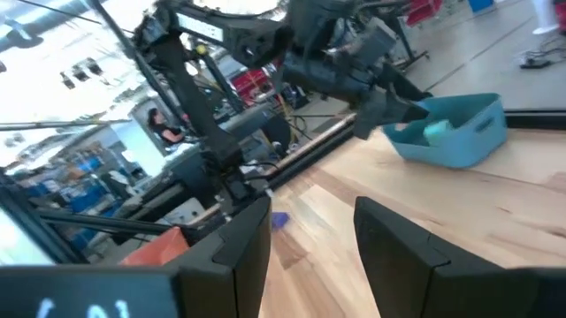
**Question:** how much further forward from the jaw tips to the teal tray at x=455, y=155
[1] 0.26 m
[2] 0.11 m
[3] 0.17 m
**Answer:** [1]

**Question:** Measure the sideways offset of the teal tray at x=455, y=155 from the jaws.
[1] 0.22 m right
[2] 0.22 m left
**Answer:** [1]

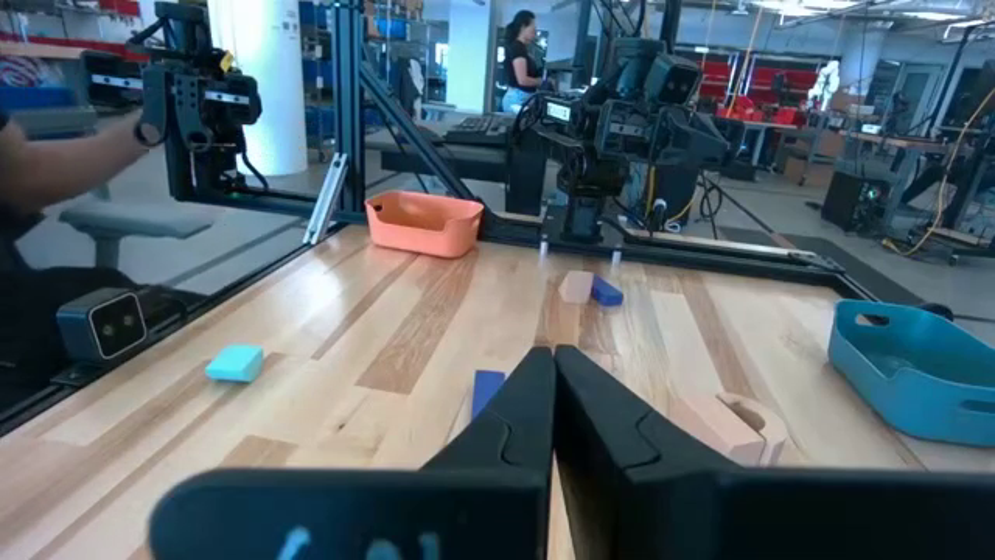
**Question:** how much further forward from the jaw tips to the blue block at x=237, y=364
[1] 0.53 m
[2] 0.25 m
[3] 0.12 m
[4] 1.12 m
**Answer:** [2]

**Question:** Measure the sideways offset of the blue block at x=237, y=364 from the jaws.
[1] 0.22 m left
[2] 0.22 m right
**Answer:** [1]

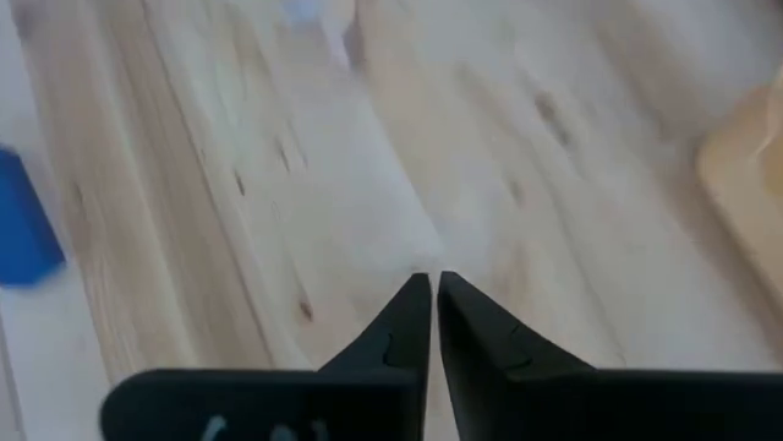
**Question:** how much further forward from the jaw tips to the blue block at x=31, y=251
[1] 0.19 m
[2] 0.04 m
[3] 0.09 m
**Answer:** [3]

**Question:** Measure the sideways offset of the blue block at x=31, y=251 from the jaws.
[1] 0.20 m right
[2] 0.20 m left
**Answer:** [2]

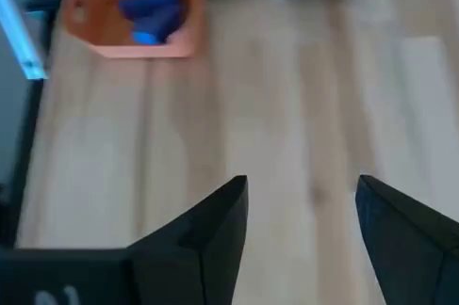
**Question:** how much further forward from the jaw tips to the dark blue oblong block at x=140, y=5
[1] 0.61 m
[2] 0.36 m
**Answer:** [2]

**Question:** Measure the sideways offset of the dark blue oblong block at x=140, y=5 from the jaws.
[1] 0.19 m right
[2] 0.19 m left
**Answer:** [2]

